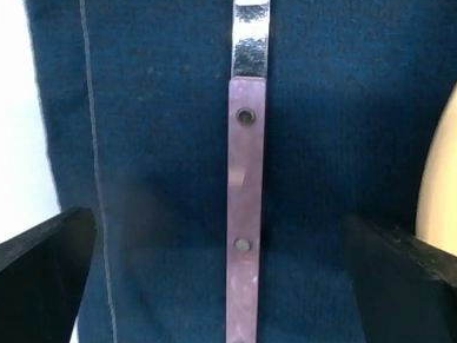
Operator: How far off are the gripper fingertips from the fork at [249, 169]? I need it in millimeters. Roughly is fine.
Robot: 18mm.
